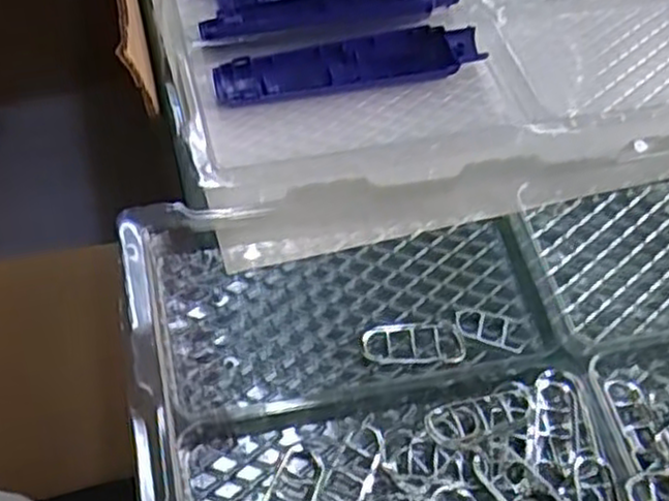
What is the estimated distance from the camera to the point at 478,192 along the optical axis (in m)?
0.44

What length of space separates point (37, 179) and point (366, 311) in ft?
1.86

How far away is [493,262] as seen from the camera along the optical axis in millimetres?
436

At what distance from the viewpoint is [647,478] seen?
1.176ft

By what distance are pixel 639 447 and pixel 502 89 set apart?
0.24 meters

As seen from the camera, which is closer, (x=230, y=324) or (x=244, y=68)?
(x=230, y=324)

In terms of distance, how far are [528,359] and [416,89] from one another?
0.20 meters

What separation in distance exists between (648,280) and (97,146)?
62.2cm

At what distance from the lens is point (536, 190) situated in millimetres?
460

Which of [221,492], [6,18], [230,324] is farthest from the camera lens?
[6,18]

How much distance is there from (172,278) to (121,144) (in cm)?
49.7

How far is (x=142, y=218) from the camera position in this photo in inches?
15.53

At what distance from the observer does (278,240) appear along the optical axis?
0.42 m

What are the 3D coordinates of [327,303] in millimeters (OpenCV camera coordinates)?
(-4, 28, 412)

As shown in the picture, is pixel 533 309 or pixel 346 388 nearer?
pixel 346 388

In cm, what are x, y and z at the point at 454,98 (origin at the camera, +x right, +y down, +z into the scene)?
(7.6, -9.7, 50.2)

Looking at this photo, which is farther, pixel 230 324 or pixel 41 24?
pixel 41 24

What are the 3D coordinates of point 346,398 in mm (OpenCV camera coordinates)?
(6, 72, 382)

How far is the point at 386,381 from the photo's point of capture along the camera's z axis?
1.277 ft

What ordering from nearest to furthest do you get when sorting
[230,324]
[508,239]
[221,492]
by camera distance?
1. [221,492]
2. [230,324]
3. [508,239]

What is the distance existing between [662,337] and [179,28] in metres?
0.34

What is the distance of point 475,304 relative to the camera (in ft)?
1.39

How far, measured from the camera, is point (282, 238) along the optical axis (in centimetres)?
42.6
